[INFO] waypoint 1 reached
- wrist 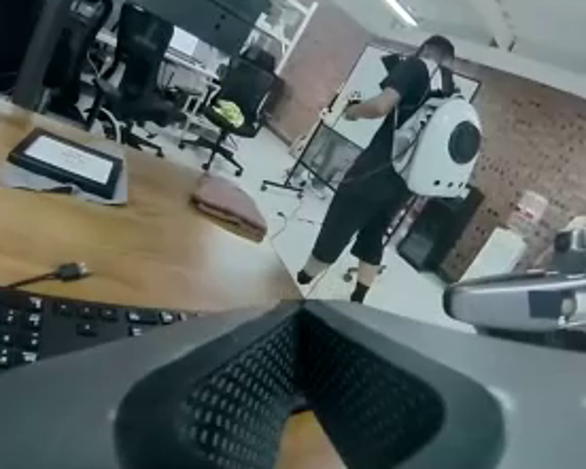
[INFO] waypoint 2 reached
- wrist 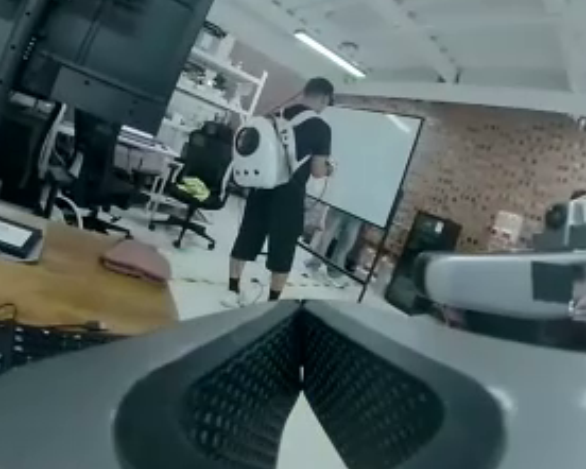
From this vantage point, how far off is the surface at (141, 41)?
~0.78 meters
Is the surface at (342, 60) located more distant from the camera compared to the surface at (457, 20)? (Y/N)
Y
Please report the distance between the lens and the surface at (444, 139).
~3.41 meters
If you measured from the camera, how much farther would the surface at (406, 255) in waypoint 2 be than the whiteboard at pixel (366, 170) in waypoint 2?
~0.80 meters
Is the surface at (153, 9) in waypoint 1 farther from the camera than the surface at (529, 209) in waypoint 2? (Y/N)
N
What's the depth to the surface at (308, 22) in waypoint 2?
~3.42 meters
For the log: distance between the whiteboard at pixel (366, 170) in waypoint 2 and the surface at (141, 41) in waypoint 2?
~1.96 meters
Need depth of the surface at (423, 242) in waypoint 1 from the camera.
~3.17 meters
